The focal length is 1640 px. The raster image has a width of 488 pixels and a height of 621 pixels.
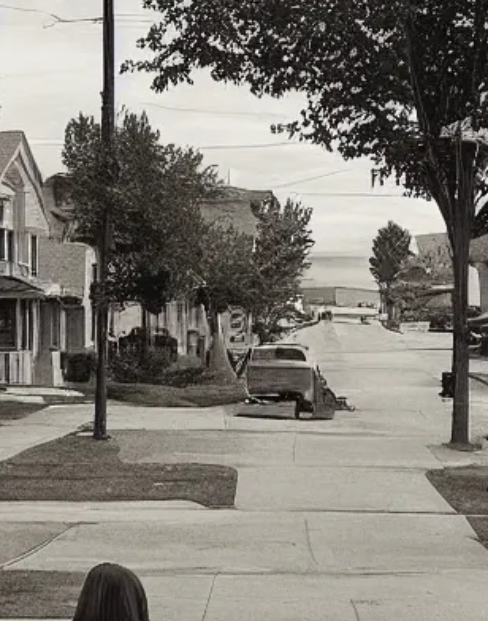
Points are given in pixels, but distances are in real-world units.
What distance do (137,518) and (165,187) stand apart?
28657 millimetres

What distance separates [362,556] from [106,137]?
570 inches

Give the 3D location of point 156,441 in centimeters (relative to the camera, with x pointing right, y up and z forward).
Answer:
(-156, -231, 2898)

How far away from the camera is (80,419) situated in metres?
34.0

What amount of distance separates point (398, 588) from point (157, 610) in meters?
2.32

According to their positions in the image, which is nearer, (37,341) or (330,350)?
(37,341)

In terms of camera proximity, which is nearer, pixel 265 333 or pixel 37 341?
pixel 37 341

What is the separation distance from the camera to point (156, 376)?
4890 centimetres

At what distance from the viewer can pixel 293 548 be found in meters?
16.3

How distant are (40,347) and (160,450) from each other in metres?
20.8

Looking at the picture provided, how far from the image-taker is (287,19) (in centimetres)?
2809

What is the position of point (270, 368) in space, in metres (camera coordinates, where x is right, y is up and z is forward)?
(0.61, -1.34, 38.00)

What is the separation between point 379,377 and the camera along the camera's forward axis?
53147mm

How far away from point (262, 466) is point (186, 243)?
2201cm

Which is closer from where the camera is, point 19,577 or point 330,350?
point 19,577

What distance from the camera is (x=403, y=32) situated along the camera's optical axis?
91.7 feet

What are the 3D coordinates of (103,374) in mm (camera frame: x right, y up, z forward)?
(-2423, -1110, 28365)

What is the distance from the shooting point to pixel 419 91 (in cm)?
2682

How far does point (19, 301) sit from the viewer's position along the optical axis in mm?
42998

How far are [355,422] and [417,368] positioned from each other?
21.7 m

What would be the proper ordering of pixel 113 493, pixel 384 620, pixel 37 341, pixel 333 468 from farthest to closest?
pixel 37 341 > pixel 333 468 > pixel 113 493 > pixel 384 620

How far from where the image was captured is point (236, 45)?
1104 inches

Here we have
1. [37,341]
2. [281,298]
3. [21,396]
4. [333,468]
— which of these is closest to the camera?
[333,468]
